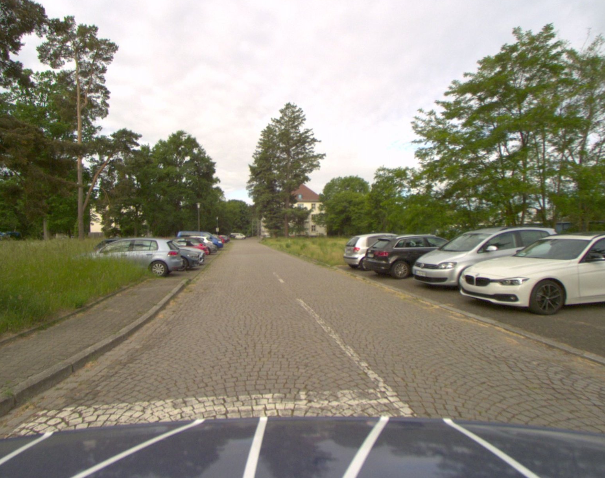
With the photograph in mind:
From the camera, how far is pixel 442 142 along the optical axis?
16227mm

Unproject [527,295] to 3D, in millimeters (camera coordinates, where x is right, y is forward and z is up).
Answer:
(3956, 6902, -1010)

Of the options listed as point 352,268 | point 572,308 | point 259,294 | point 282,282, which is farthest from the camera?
point 352,268

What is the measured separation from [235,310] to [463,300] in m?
5.03

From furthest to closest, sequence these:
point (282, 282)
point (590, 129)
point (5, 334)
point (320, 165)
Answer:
1. point (320, 165)
2. point (590, 129)
3. point (282, 282)
4. point (5, 334)

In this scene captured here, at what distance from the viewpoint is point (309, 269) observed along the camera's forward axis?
55.1ft

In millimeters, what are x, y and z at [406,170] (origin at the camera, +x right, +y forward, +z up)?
(4839, 17901, 3268)

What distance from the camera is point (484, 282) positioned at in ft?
24.7

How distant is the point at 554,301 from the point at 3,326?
9.16 meters

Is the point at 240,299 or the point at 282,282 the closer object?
the point at 240,299

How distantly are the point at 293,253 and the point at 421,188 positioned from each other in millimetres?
14040

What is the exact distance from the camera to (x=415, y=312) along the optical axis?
8130 mm

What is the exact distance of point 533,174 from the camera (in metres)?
15.7

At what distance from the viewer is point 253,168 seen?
3010 inches

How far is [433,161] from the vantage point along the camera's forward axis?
17.9 meters

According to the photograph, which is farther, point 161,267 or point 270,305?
point 161,267

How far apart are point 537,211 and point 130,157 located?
5530 cm

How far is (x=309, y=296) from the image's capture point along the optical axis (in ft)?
31.9

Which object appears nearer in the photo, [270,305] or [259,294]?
[270,305]

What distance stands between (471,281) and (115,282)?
8.31m

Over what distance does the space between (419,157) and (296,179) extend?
60.4m

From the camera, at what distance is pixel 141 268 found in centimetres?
1193

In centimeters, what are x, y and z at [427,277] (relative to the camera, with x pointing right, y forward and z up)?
(319, 985, -102)
